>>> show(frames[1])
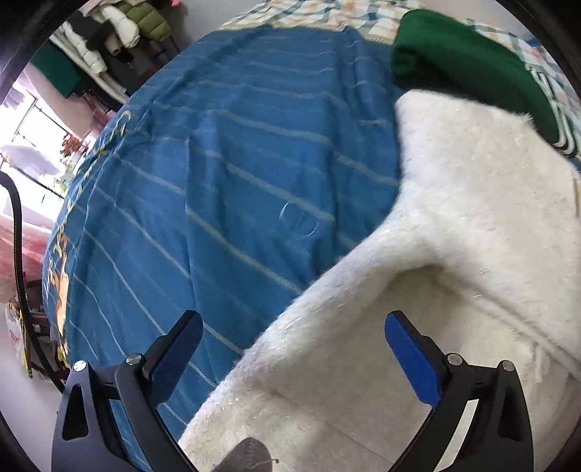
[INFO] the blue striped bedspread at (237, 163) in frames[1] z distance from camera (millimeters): 206
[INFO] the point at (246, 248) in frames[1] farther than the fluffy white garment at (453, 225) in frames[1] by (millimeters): 51
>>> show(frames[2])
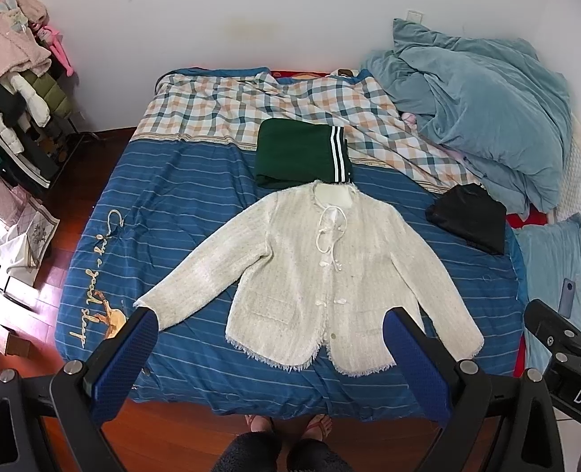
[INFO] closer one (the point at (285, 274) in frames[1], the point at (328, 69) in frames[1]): point at (285, 274) in frames[1]
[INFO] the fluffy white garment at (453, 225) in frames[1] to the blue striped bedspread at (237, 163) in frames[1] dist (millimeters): 199
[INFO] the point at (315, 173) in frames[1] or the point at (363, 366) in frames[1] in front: point at (363, 366) in frames[1]
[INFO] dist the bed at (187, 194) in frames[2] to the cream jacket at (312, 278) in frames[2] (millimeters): 466
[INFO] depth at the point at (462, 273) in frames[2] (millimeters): 718
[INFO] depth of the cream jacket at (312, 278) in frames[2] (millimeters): 693
